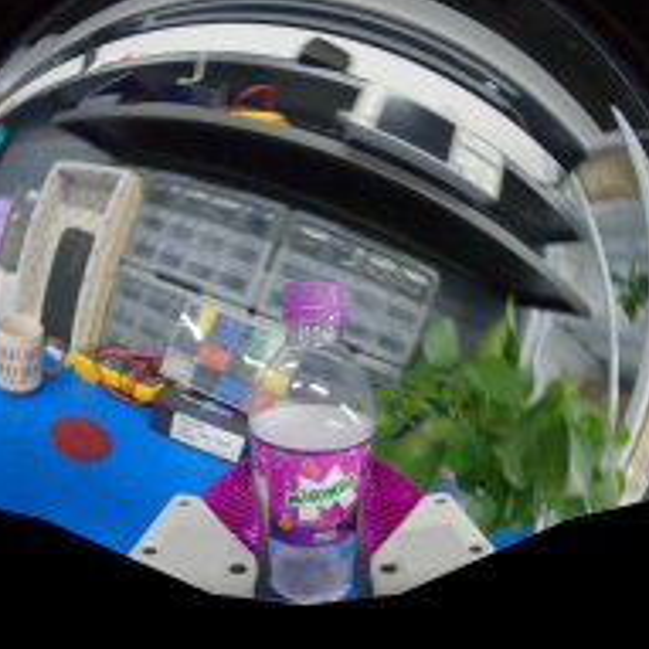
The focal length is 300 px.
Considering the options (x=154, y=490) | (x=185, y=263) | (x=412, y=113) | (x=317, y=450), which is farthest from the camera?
(x=185, y=263)

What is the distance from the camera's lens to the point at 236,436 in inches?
14.39

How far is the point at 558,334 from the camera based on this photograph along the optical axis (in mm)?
718

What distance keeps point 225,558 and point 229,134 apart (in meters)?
0.46

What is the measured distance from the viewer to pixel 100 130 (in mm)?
374

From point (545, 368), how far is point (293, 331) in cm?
94.8

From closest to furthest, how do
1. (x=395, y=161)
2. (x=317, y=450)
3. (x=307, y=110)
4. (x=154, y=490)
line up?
(x=317, y=450) → (x=154, y=490) → (x=395, y=161) → (x=307, y=110)

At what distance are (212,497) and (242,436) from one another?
0.982 ft

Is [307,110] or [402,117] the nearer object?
[402,117]

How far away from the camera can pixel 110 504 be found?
0.19 meters

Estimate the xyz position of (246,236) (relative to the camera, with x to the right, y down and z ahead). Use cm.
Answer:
(-12.7, -14.7, 46.5)

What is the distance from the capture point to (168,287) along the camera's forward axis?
465mm

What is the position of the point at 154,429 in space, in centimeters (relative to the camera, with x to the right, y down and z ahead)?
(-23.8, 14.8, 35.1)

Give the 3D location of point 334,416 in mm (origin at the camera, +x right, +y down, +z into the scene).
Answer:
(4, 31, 98)

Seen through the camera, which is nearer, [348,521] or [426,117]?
[348,521]

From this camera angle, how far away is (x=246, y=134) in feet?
1.10

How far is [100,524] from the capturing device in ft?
0.51

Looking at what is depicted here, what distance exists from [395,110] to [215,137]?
26.9 centimetres

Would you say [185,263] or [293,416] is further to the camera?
[185,263]

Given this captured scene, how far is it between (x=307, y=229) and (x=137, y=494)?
44.4 centimetres

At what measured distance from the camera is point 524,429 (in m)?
0.20

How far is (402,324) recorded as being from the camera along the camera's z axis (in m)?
0.50

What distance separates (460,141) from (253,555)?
1.437 ft
